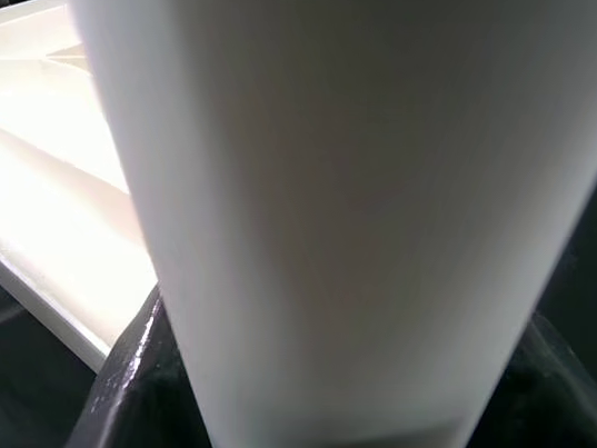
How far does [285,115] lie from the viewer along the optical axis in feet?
0.156

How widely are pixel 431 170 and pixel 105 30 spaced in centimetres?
3.9

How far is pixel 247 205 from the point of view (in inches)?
2.10

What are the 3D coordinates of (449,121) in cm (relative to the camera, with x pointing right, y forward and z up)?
(1.6, 4.7, 1.1)

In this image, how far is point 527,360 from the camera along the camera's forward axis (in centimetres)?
6.4

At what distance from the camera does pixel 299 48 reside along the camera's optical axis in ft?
0.144

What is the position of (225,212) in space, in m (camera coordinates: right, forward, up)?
(-0.009, 0.055, 0.001)

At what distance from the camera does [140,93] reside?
0.051m

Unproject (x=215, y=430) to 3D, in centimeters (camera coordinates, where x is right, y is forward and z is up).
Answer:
(-1.2, 6.4, -2.9)

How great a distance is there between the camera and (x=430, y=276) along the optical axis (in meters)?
0.057

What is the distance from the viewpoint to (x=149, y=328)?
0.215 ft

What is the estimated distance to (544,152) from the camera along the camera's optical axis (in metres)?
0.051

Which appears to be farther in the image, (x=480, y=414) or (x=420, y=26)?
(x=480, y=414)

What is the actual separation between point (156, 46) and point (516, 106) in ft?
0.126

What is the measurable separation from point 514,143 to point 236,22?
1.26 inches

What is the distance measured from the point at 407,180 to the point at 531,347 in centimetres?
3.4

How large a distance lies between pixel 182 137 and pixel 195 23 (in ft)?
0.042

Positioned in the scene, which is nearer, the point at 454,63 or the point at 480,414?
the point at 454,63

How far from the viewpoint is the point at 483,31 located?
43 mm

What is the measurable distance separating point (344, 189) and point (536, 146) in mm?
22
